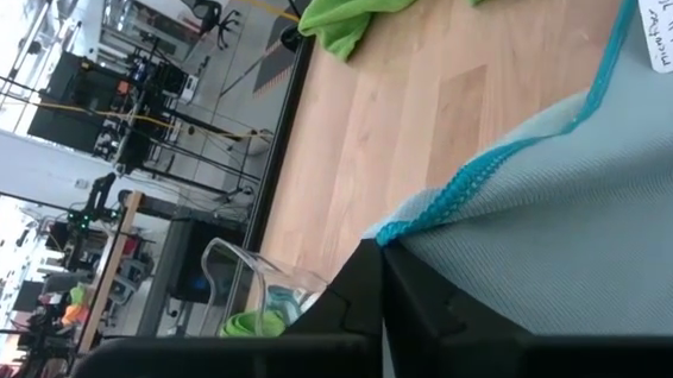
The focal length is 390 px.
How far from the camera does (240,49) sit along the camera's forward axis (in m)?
4.92

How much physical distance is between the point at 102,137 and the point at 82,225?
0.65 meters

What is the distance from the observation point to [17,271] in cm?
365.5

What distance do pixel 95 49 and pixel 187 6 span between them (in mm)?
1356

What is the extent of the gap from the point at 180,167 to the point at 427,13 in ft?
10.59

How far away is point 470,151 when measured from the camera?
0.29 meters

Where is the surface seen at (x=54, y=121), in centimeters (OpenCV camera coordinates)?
(-180.7, -42.9, 248.2)

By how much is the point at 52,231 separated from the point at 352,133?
4385 mm

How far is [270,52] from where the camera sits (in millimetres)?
3820

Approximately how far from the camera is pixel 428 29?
0.39 meters

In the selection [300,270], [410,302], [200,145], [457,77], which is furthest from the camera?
[200,145]

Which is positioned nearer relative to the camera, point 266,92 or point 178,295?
point 178,295

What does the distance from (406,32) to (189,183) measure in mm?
2980

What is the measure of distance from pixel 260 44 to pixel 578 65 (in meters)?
4.35

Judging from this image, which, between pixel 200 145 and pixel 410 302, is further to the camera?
pixel 200 145

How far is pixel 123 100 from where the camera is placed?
8.809 feet

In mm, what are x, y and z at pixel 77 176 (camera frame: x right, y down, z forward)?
(-2845, -136, 4262)

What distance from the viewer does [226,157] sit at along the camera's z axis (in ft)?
11.56

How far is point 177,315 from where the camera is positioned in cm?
274.7

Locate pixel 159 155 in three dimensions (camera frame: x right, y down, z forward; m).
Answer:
(-1.470, -0.281, 3.228)

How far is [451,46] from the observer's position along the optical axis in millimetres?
352

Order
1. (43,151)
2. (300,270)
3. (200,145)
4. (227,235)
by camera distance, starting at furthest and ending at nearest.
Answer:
(43,151)
(200,145)
(227,235)
(300,270)

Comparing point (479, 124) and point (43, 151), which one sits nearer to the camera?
point (479, 124)
